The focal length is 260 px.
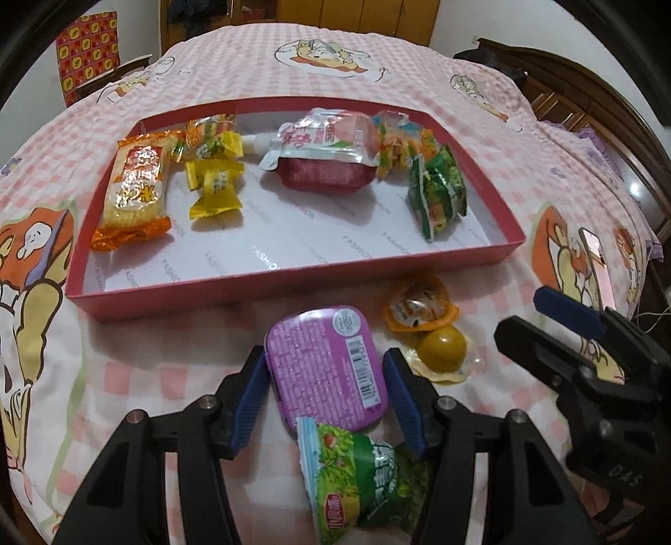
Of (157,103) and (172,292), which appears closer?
(172,292)

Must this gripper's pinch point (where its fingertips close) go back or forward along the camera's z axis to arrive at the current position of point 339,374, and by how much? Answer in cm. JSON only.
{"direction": "back", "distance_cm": 2.9}

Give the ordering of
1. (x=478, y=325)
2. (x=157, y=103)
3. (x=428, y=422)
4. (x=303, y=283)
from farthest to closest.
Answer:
(x=157, y=103)
(x=478, y=325)
(x=303, y=283)
(x=428, y=422)

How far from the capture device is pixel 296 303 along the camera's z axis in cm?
12.8

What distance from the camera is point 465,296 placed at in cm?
14.8

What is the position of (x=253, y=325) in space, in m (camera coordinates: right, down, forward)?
(-0.035, 0.019, 0.122)

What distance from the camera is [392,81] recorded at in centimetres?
41.0

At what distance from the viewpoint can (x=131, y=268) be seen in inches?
4.62

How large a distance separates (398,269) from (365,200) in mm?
66

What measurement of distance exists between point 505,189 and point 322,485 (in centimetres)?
30.5

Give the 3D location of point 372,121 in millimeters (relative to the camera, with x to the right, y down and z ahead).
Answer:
(37, -128, 166)

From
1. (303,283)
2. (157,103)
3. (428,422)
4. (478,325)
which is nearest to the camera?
(428,422)

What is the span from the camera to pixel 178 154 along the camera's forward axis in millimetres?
150

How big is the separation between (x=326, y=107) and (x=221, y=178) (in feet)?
0.439

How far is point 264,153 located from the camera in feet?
0.542

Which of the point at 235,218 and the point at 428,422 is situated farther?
the point at 235,218

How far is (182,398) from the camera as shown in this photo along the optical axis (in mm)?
100

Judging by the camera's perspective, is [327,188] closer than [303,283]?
No

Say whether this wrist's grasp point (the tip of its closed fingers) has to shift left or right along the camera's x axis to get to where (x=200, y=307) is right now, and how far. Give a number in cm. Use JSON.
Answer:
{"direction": "left", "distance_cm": 6.0}

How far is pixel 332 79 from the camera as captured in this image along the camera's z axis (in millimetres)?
362

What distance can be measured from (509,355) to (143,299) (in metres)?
0.164

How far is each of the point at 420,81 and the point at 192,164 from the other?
0.666 m

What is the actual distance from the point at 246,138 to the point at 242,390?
0.166 metres

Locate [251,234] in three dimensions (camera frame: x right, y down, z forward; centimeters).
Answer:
(-4.1, -3.0, 14.0)

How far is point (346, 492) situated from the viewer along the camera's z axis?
72 mm

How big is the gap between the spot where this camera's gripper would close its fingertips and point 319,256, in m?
0.052

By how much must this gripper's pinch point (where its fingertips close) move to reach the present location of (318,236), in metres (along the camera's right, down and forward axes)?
(-0.003, -0.064, 0.016)
